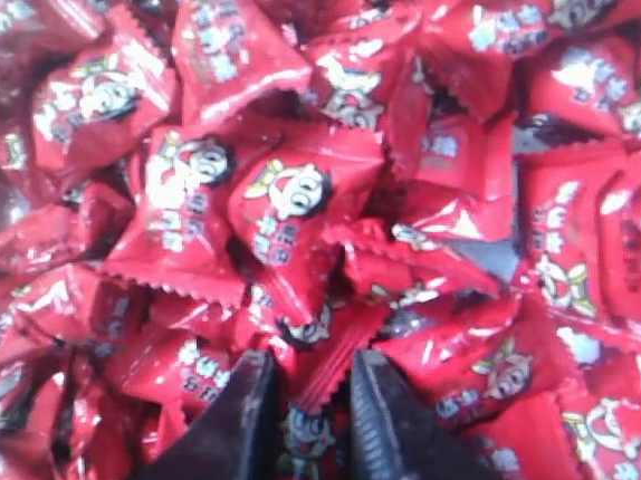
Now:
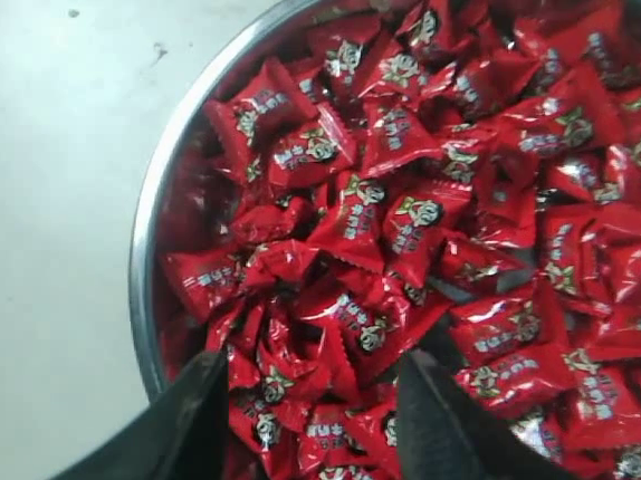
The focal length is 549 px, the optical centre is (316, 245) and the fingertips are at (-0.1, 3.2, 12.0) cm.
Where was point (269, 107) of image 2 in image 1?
out of view
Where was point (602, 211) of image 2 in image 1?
[639, 153]
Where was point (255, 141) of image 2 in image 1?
out of view
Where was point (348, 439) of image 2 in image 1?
out of view
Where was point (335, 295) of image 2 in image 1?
[174, 347]
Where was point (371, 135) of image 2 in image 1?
[178, 56]
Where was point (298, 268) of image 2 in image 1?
[83, 316]
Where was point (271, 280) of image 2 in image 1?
[46, 343]
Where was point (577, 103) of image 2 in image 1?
out of view
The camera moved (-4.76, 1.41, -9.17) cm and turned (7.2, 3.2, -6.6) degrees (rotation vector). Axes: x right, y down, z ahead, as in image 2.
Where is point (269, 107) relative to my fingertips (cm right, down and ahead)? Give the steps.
Match in image 1: out of view, so can't triangulate
Depth by eye ≈ 20.3 cm
Right of the camera = (x - centre x) · depth / focal length = (269 - 316) · 20.3 / 549 = -1.7 cm
Down from the camera = (y - centre y) · depth / focal length = (107 - 245) · 20.3 / 549 = -5.1 cm
Offset = (right, down, depth) - fingertips = (-1.7, -5.1, 20.3) - (-0.1, 3.2, 12.0) = (-1.6, -8.3, 8.3) cm
Is that point where the fingertips would close? no
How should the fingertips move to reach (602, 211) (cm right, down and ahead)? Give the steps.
Match in image 1: (639, 153)
Lens distortion: small
Without the rotation = (639, 153) rotated by (-7.2, -3.2, 6.6) degrees = (601, 259)
Parallax in y = 259 - 211 = 48 px
Pixels from centre = 259 - 245 = 14 px
Depth = (focal length · move down - pixels from centre · move ahead) / parallax = (549 · 1.41 - 14 · (-9.17)) / 48 = (774.09 - (-128.38)) / 48 = 902.47 / 48 = 18.8 cm
Right of the camera = (x - centre x) · depth / focal length = (602 - 316) · 18.8 / 549 = 9.8 cm
Down from the camera = (y - centre y) · depth / focal length = (211 - 245) · 18.8 / 549 = -1.2 cm
Offset = (right, down, depth) - fingertips = (9.8, -1.2, 18.8) - (-0.1, 3.2, 12.0) = (9.9, -4.4, 6.8) cm
Is that point where the fingertips would close? no
